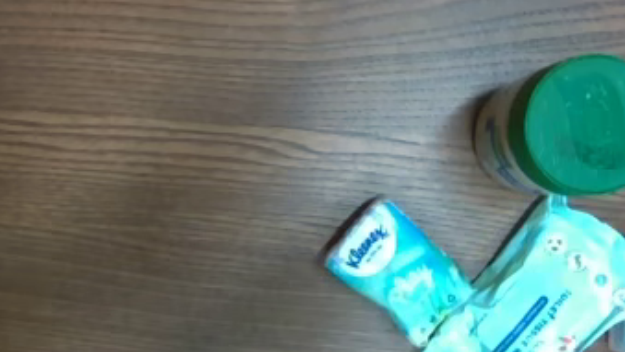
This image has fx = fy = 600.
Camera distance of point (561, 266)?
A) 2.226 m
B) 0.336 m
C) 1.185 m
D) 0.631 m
B) 0.336 m
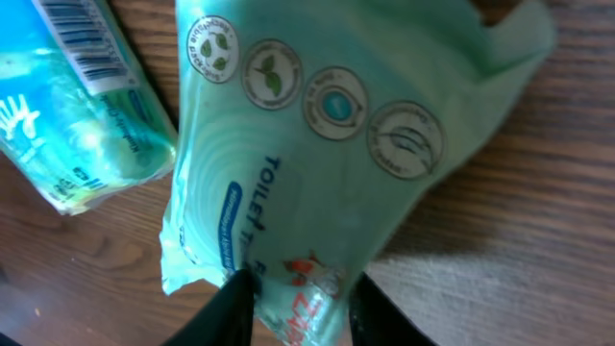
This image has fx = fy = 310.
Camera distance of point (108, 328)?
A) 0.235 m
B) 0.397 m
A) 0.235 m
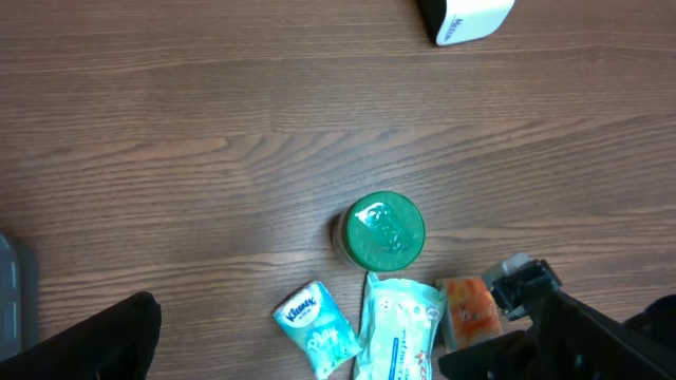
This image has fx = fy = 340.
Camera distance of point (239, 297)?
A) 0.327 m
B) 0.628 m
A) 0.327 m
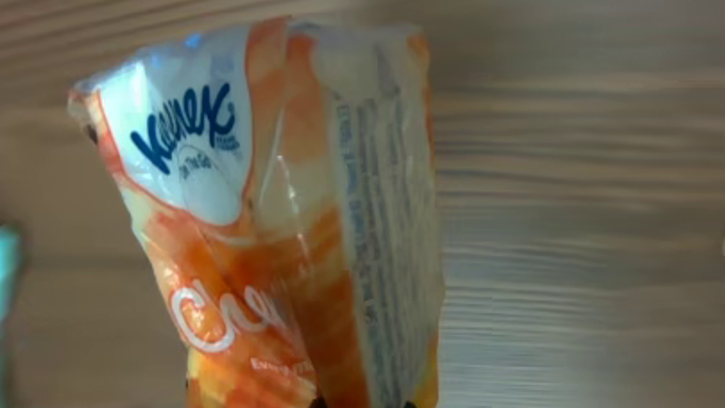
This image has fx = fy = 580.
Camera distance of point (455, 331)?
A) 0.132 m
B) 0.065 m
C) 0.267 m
C) 0.267 m
